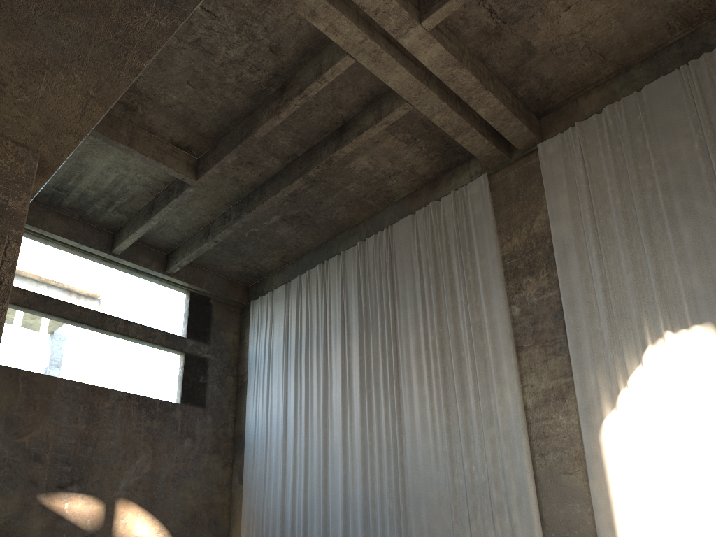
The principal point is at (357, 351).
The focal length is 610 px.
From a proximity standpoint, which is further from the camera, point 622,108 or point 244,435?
point 244,435

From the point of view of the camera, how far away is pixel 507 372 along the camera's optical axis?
10506 mm

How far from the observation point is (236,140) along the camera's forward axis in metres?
11.4

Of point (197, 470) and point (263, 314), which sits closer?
point (197, 470)

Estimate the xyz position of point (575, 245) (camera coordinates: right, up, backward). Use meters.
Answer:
(3.61, 1.76, -10.18)

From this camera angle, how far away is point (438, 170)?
12952 mm

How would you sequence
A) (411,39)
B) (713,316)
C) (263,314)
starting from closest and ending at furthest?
(713,316) < (411,39) < (263,314)

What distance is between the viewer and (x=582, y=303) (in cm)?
985

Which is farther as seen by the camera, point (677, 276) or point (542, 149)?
point (542, 149)

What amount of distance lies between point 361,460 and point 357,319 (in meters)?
3.13

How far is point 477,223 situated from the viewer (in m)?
11.8

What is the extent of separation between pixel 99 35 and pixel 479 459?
28.4ft

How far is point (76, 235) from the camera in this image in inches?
557

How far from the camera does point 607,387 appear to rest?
9.27m

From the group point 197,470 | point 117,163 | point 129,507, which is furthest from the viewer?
point 197,470

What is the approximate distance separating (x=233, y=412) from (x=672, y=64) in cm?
1227

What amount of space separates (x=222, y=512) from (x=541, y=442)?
8.64 meters

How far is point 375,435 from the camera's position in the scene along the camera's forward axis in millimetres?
12278

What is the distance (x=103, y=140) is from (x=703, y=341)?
10382 mm

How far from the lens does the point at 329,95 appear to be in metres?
11.0

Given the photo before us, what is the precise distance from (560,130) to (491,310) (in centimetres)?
354

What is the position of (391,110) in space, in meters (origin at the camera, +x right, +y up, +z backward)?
(0.59, 4.20, -10.68)

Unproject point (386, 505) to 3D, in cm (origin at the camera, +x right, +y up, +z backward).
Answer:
(54, -292, -1170)
